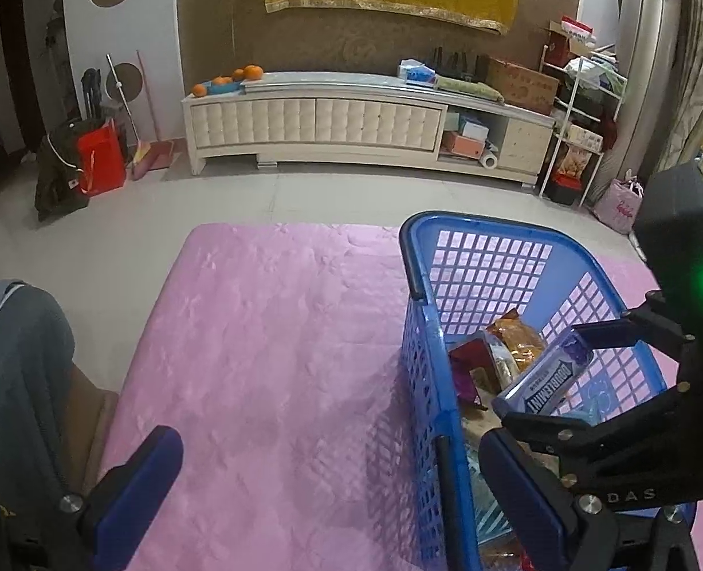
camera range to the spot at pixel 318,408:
0.270 m
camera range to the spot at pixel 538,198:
1.611 m
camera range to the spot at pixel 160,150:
1.607 m
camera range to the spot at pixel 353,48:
1.450 m
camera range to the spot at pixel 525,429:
0.150 m
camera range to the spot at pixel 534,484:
0.070 m
